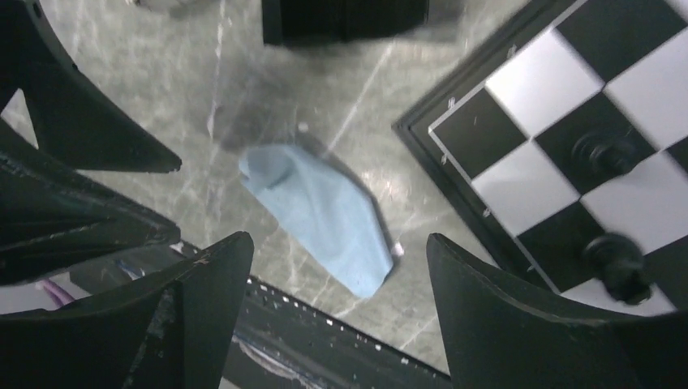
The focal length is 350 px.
Give the along-axis distance from the fingertip plane to the pale blue cloth seen at (321, 207).
1) 2.9 inches 2) 1.3 inches 3) 0.6 inches
Answer: 1
how far the chessboard seen at (569, 88) from gripper fingers
1) 2.5 inches 2) 4.9 inches
Answer: 2
Relative to the hand, does the pale blue cloth seen at (321, 207) fall on the left or right?
1) left 2) right
Answer: 1
